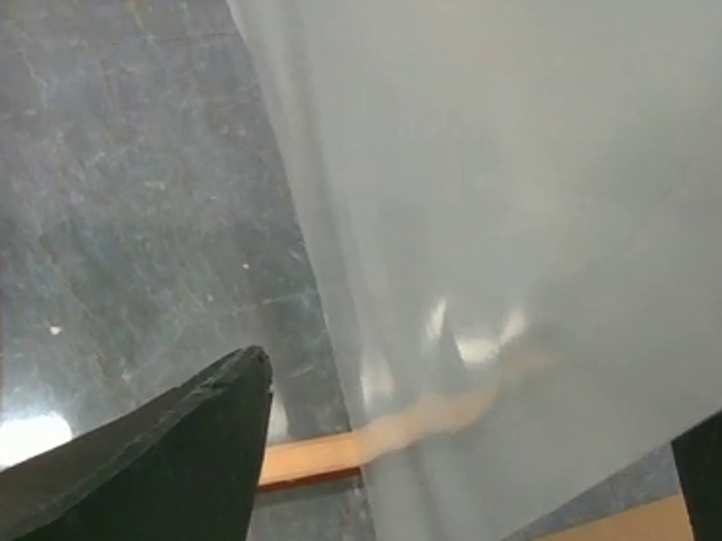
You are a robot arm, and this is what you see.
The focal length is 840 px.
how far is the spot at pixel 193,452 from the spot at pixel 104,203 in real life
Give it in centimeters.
About 36.7 centimeters.
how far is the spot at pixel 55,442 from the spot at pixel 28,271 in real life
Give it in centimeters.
About 8.9 centimeters.
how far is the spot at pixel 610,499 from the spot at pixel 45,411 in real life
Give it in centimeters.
About 28.1 centimeters.
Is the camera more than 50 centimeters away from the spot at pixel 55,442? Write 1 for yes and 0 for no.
0
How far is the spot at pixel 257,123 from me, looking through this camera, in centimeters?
About 50.1 centimeters.
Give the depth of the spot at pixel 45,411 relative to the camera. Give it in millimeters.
About 406 millimeters.
